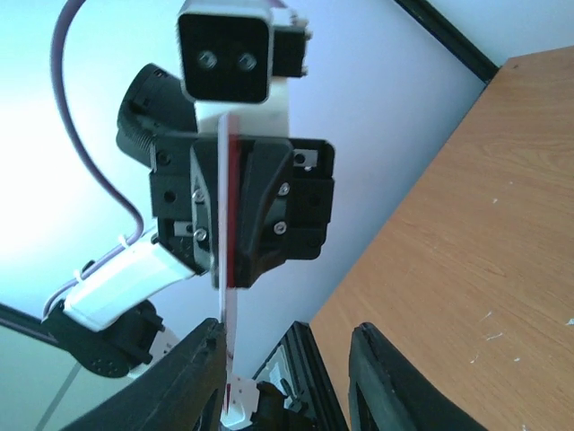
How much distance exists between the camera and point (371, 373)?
69mm

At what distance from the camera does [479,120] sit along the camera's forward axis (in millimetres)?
671

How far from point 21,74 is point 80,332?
512 millimetres

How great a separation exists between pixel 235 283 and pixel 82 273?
379mm

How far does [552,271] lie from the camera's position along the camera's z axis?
404 mm

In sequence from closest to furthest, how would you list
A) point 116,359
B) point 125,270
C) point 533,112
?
1. point 125,270
2. point 116,359
3. point 533,112

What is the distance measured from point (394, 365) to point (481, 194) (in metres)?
0.584

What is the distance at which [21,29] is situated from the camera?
60.9 centimetres

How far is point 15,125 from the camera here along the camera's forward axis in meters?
0.652

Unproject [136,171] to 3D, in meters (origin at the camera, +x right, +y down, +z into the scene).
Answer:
(-0.303, -0.085, 0.708)

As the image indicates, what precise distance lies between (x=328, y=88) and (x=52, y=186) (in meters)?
0.598

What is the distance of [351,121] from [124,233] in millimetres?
545

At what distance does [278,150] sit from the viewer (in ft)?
0.552

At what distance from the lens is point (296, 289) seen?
87.3 centimetres

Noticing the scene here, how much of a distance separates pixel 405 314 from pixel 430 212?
0.661ft

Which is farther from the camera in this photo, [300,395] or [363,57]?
[363,57]

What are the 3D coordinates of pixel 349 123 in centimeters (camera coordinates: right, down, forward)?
(13.8, -19.9, 77.3)

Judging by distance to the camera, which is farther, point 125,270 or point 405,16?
point 405,16

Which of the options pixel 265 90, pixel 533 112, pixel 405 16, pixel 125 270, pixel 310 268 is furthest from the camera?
pixel 310 268

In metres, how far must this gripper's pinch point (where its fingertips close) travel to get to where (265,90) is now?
0.119

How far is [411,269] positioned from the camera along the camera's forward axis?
0.612 meters

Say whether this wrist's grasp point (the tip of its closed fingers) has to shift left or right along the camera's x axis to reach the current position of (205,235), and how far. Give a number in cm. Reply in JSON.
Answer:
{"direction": "left", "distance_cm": 4.3}

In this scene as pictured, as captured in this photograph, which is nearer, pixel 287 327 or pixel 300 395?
pixel 300 395

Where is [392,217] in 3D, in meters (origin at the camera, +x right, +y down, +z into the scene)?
(0.227, 0.008, 0.753)

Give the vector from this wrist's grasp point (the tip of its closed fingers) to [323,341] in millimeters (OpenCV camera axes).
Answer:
(74, 231, 628)

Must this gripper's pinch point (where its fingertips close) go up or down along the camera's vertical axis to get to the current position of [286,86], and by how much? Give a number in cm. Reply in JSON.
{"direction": "up", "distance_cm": 9.6}

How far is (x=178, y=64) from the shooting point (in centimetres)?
66.1
